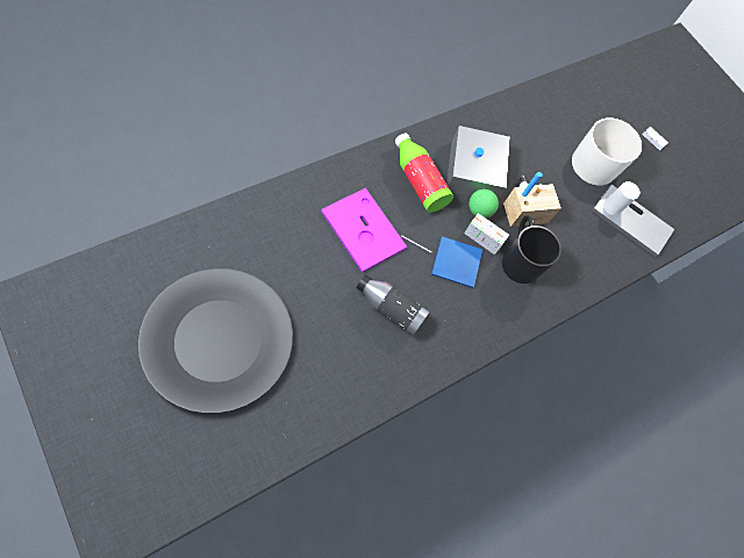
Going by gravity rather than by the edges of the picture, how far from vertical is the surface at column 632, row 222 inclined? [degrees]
90

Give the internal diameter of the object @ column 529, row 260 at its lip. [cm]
7.5

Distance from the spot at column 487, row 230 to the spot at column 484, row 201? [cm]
5.8

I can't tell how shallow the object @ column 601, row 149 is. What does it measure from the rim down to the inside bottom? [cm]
8.4

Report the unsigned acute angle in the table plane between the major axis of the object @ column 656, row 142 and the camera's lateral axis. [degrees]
49

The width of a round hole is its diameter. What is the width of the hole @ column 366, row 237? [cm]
3.0

